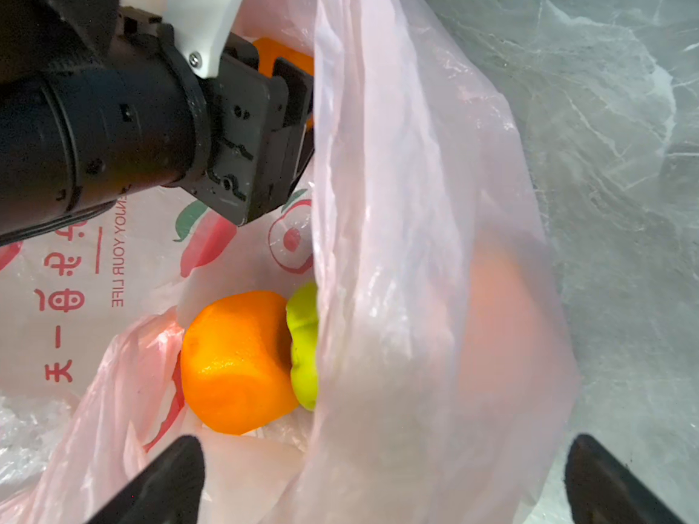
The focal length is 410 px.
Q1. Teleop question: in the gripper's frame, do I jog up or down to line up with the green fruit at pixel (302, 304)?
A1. Down.

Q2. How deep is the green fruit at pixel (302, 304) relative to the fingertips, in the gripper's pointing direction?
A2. 10.9 cm.

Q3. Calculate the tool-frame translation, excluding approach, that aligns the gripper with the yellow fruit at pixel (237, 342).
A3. 7.2 cm to the left, then 5.6 cm down.

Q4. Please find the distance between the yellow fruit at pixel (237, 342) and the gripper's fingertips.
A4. 13.4 cm.

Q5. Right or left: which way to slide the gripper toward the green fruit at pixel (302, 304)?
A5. Left.

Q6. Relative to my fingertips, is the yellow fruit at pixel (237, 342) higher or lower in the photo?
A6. Higher.

